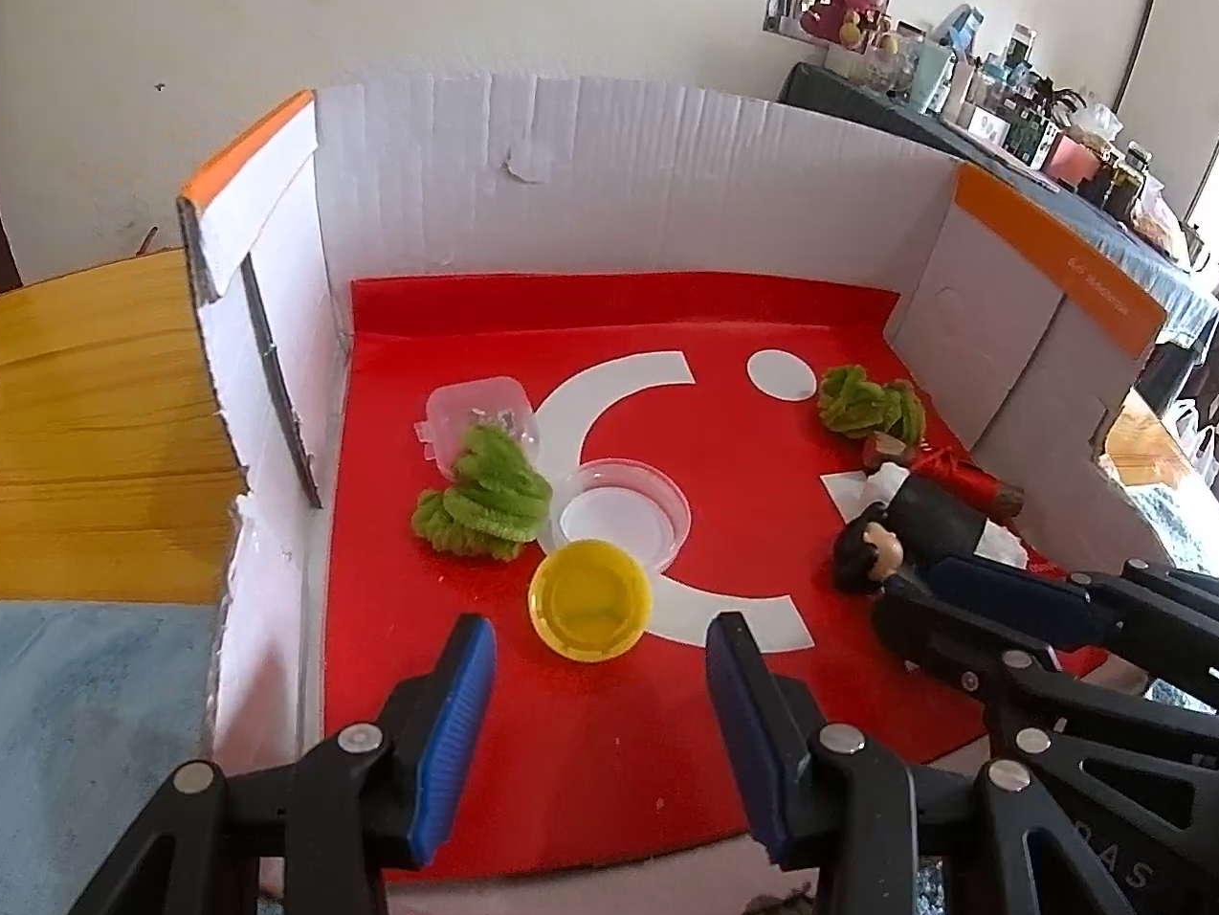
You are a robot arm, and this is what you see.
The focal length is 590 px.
the round yellow cup located at (589, 594) - width	0.03 m
